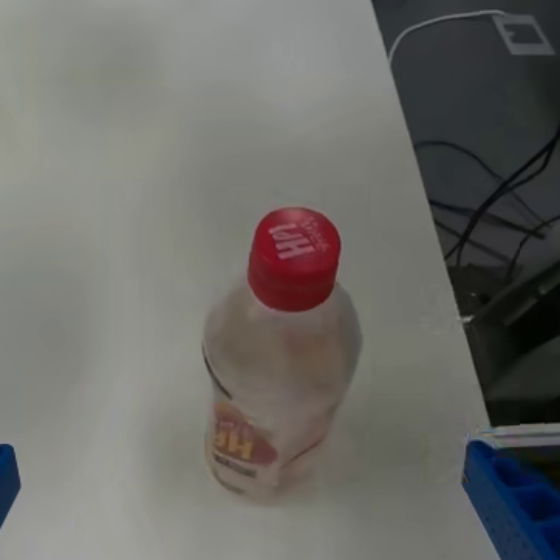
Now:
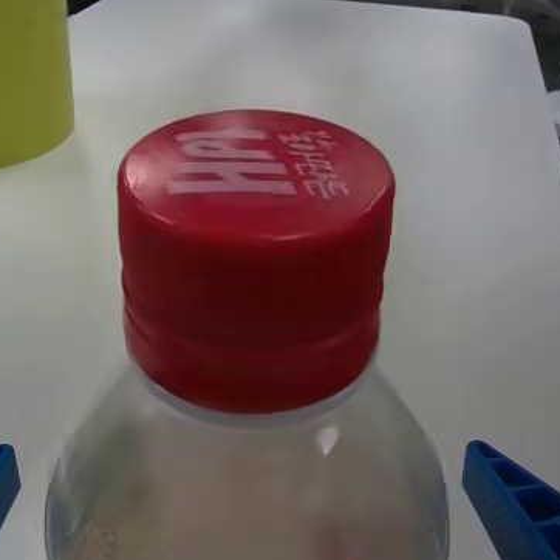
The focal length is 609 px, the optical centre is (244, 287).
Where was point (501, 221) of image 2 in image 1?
[336, 93]
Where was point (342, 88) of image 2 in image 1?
out of view
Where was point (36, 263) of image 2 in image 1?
out of view
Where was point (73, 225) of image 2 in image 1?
[6, 163]
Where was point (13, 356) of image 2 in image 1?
[18, 283]
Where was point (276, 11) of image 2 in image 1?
out of view
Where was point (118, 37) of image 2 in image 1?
out of view
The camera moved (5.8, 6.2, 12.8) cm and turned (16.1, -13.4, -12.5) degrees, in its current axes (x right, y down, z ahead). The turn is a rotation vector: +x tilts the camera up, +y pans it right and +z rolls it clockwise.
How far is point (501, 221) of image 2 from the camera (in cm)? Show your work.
Same point in image 1: (336, 93)
Lens distortion: small
With the camera's turn undone = (336, 93) rotated by (-16.1, 13.4, 12.5) degrees = (505, 303)
Parallax in y = 303 − 221 = 82 px
Pixels from centre = 303 − 287 = 16 px
Depth = (focal length × move down − pixels from centre × move ahead) ÷ parallax = (609 × 6.2 − 16 × 12.8) ÷ 82 = (3775.8 − 204.8) ÷ 82 = 3571 ÷ 82 = 43.5 cm
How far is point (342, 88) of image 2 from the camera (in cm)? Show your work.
Same point in image 1: out of view, so can't triangulate
Depth ≈ 63.8 cm
